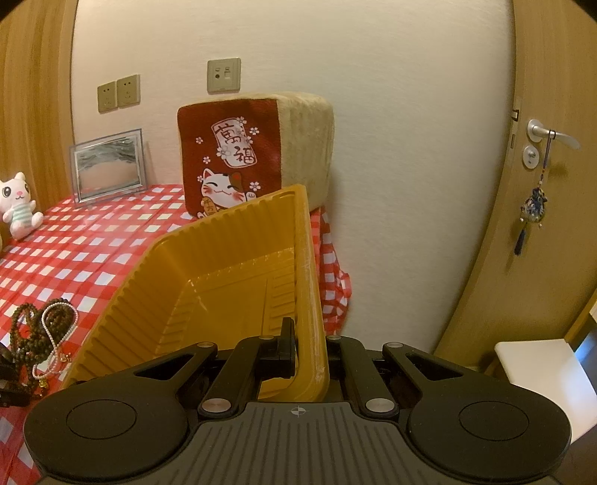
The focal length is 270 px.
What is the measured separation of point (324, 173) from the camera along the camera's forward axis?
0.499 meters

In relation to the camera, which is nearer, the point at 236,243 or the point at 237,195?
the point at 236,243

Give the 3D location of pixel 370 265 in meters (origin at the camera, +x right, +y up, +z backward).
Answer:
(0.204, -0.019, -0.766)

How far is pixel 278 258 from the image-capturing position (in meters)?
0.286

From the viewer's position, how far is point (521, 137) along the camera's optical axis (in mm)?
413

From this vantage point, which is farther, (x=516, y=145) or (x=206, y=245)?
(x=516, y=145)

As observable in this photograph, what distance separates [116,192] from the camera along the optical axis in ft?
1.964

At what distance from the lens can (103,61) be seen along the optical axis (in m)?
0.499

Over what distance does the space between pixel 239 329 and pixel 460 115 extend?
0.677 metres

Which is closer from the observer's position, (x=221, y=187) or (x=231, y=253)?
(x=231, y=253)

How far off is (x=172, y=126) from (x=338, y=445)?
2.483ft

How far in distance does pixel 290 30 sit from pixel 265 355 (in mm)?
669

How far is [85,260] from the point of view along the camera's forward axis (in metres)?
0.371

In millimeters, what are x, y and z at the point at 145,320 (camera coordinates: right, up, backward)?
(-137, -56, -219)

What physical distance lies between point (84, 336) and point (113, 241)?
235 millimetres

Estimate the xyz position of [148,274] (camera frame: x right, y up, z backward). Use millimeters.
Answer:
(-150, -16, -251)

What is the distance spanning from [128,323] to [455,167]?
733 millimetres

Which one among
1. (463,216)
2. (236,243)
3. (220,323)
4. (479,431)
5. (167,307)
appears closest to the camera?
(479,431)

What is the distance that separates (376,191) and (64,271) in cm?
69.0

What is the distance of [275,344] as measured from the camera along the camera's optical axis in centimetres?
9.7

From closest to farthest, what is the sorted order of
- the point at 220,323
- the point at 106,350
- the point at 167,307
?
1. the point at 106,350
2. the point at 220,323
3. the point at 167,307

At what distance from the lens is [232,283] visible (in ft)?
0.913

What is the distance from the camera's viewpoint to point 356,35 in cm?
46.7
